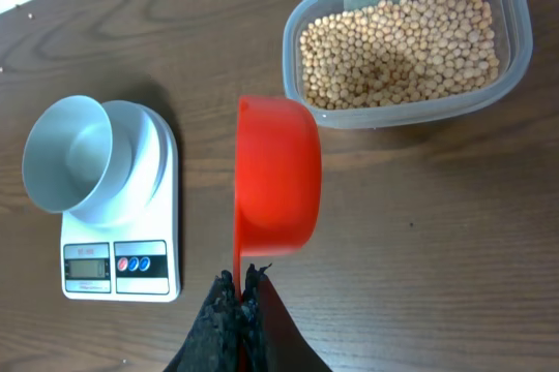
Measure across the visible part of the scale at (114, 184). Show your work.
Actual size ≈ 14.3 cm
Edges: (32, 200), (177, 198)
Size in pixels = sqrt((177 - 32)^2 + (200 - 198)^2) = 145 px
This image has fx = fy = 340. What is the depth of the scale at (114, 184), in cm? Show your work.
Depth = focal length * actual size / size in pixels = 340 * 14.3 / 145 = 33.5 cm
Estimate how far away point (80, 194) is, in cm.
36.7
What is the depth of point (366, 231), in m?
0.291
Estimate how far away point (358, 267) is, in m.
0.288
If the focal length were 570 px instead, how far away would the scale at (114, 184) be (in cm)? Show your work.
Depth = focal length * actual size / size in pixels = 570 * 14.3 / 145 = 56.2 cm
